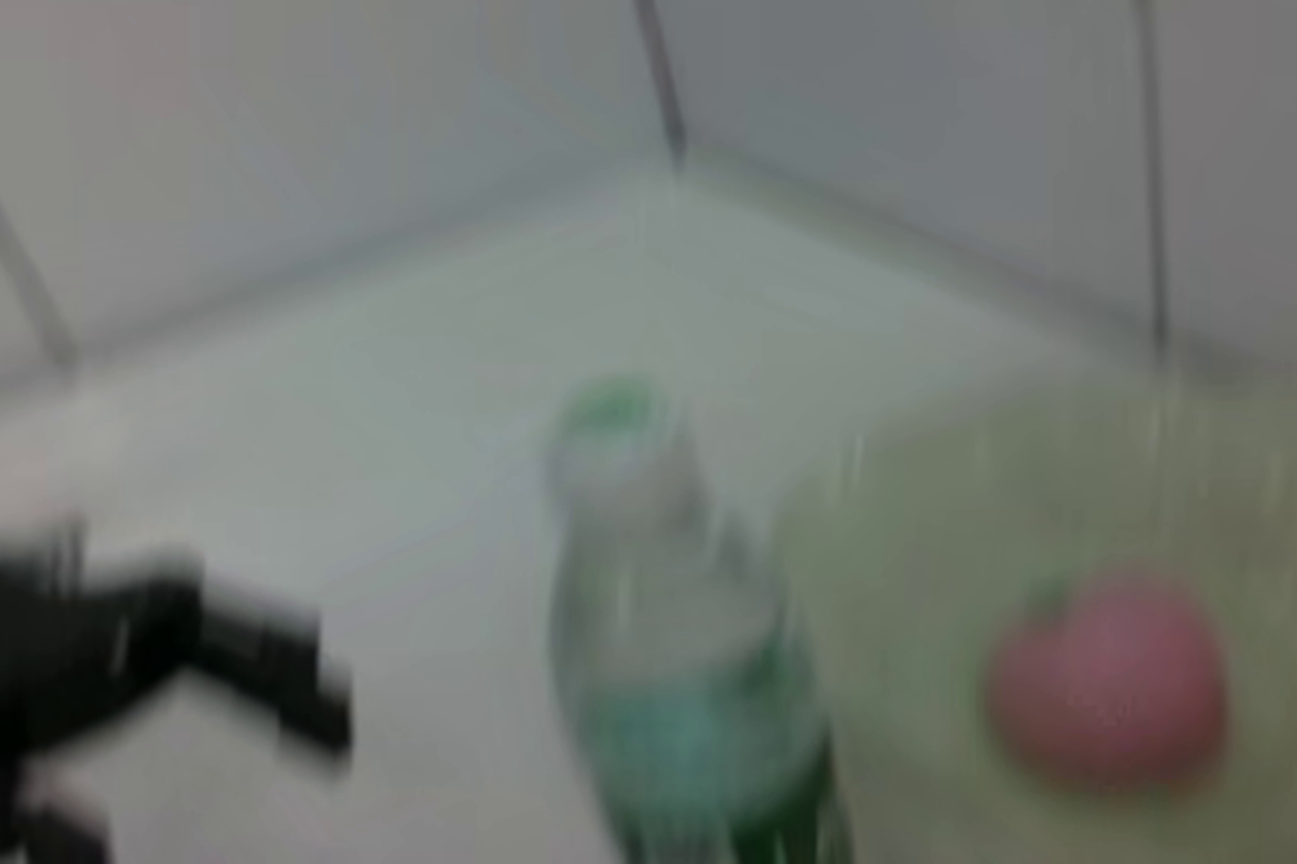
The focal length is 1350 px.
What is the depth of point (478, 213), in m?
0.846
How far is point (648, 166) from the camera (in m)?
0.852
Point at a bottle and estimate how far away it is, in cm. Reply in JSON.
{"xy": [686, 686], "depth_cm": 28.6}
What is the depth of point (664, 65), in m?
0.883
